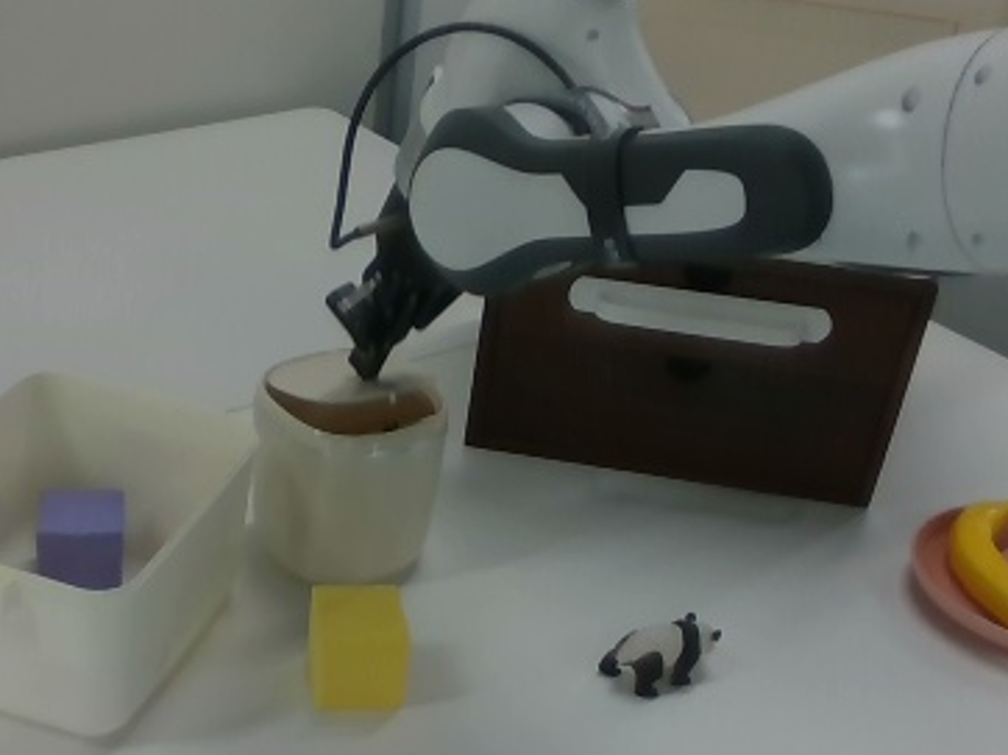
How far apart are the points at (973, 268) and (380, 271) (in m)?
0.434
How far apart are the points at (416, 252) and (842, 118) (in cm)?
36.6
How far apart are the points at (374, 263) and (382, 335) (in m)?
0.071
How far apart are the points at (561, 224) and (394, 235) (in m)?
0.245
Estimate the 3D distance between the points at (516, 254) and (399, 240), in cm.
21.0
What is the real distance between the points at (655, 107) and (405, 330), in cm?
29.2
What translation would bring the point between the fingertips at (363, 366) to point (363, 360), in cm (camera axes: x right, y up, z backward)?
0.0, 0.2, 2.4
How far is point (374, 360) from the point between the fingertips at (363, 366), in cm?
2.4
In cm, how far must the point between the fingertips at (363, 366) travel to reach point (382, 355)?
2.5
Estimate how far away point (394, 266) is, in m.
1.104
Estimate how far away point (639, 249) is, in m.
0.839
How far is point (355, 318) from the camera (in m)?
1.122
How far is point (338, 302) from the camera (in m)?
1.124
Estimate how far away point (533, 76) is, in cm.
96.3
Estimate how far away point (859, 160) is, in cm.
76.6
